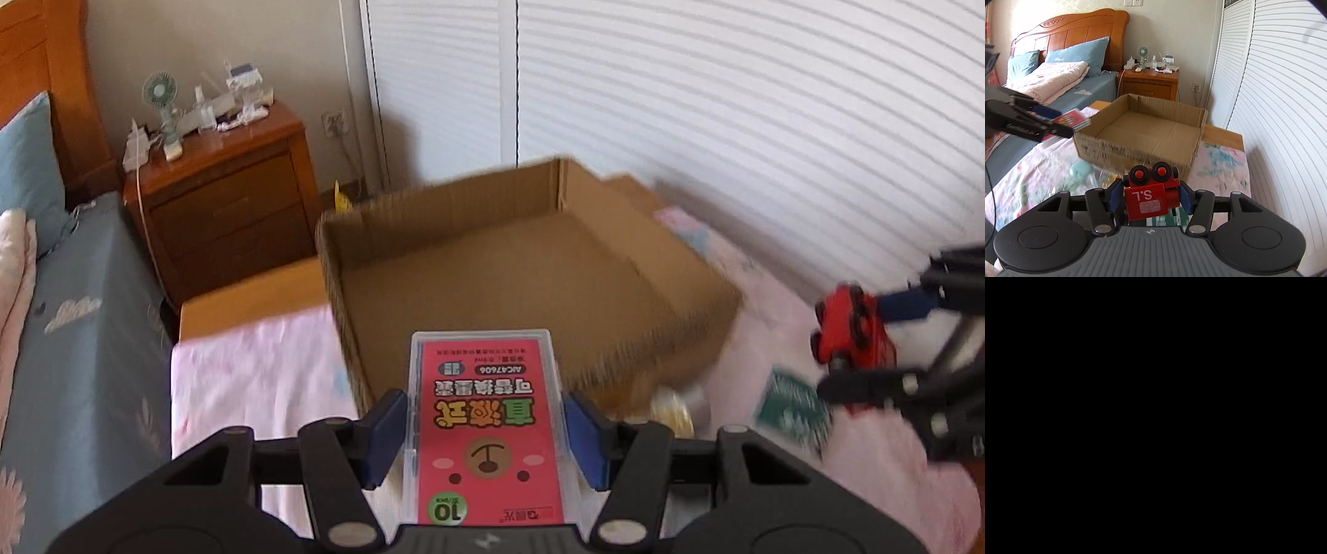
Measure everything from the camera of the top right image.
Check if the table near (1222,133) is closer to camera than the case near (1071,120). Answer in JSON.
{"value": false}
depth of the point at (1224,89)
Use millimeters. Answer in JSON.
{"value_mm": 887}
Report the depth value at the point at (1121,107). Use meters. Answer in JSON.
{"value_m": 0.440}
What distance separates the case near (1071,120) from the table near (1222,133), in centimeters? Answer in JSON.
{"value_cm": 39.2}
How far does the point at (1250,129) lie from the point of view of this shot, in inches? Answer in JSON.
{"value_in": 19.6}
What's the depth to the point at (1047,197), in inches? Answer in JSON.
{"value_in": 9.6}
